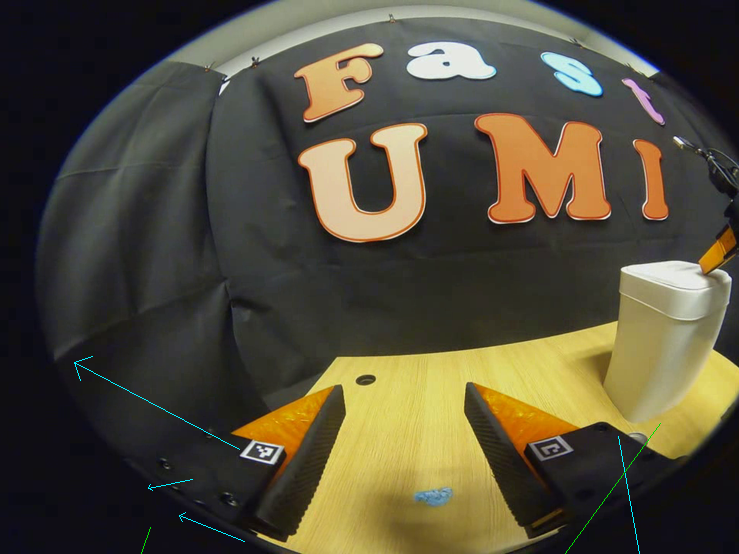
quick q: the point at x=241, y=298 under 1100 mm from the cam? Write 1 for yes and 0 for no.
1
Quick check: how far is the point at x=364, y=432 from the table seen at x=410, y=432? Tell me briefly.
Straight line: 85 mm.
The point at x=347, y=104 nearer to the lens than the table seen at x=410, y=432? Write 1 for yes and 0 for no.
0
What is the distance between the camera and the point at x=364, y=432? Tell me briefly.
Its depth is about 366 mm.
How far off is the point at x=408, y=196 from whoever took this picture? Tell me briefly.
I'd say 541 mm.
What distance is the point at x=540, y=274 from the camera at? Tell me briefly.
That's 513 mm.
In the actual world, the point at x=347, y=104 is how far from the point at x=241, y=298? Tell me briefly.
My estimate is 660 mm.
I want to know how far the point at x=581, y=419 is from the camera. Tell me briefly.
Roughly 228 mm from the viewpoint.
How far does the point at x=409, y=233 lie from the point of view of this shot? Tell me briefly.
The depth is 570 mm.
